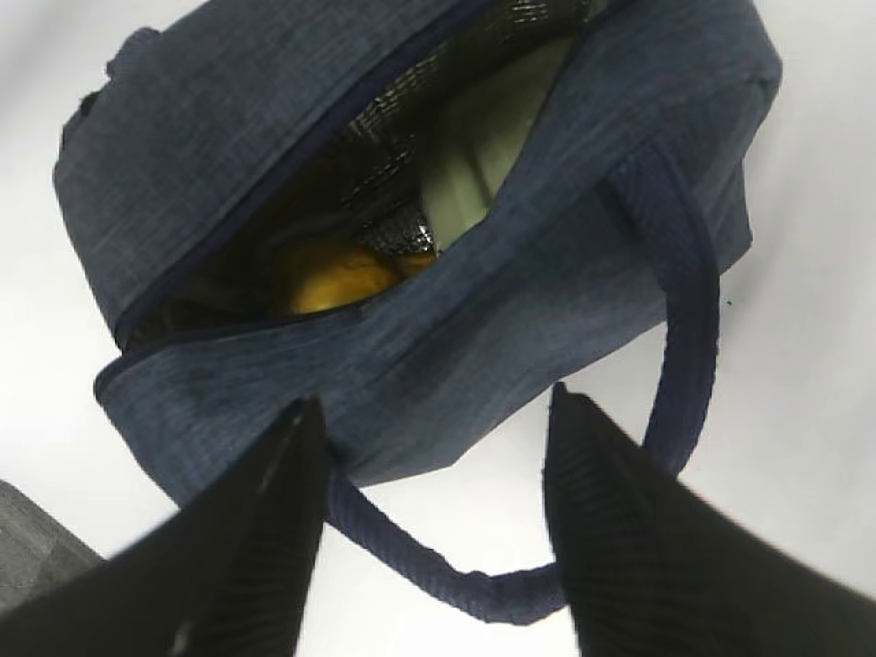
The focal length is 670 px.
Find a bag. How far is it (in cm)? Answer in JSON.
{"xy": [241, 119], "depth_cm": 18.8}
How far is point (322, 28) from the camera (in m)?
0.176
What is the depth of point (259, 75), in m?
0.183
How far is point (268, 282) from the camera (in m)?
0.319
